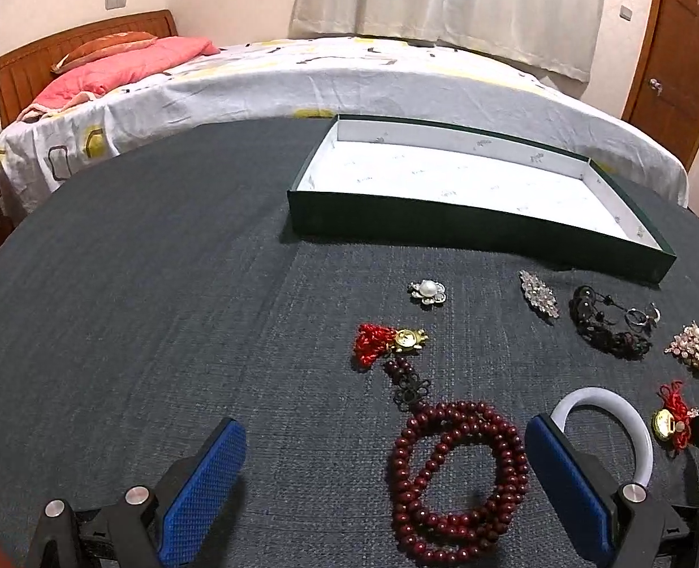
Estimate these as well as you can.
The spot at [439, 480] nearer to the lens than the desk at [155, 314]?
Yes

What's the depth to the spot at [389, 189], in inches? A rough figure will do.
The spot at [389, 189] sits about 12 inches away.

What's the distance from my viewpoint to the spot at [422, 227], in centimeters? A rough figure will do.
23 centimeters, roughly.

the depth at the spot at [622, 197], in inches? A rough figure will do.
Maybe 11 inches.

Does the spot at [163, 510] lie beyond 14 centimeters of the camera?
No

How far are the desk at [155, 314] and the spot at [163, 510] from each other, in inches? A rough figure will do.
Estimated: 6 inches.

